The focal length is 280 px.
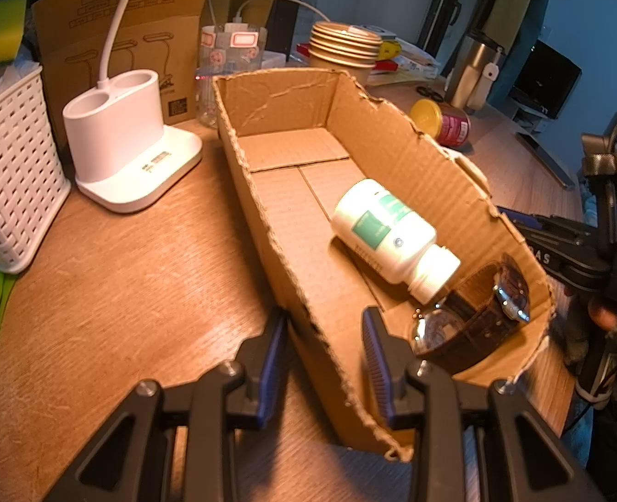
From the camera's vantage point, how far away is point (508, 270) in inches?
4.18

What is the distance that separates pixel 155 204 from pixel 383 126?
0.18 metres

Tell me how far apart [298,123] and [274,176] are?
0.08m

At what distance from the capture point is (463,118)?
0.28 meters

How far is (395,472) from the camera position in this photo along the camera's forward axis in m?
0.11

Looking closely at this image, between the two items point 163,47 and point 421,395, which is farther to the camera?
point 163,47

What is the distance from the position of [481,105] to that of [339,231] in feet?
1.49

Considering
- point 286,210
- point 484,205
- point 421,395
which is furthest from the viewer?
point 286,210

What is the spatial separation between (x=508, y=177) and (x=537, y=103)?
1562 mm

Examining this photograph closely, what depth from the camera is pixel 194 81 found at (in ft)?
0.75

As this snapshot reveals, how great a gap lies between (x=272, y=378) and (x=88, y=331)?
120mm

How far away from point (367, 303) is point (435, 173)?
0.09 m

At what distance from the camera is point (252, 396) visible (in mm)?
73

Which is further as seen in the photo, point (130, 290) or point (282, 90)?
point (282, 90)

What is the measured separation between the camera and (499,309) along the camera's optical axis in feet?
0.31

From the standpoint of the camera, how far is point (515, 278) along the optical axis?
103mm

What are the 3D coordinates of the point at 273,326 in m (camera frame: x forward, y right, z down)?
(0.107, -0.014, 0.030)

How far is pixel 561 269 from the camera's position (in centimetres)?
12.5

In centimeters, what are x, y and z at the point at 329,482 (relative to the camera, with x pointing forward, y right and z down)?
(10.1, 0.8, 11.1)

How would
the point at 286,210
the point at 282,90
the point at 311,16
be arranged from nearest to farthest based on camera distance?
1. the point at 286,210
2. the point at 282,90
3. the point at 311,16

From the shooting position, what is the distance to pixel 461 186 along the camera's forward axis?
14.9cm

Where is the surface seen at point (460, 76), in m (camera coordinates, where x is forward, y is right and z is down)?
(0.383, 0.273, -0.316)

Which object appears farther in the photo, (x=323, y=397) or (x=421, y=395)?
(x=323, y=397)
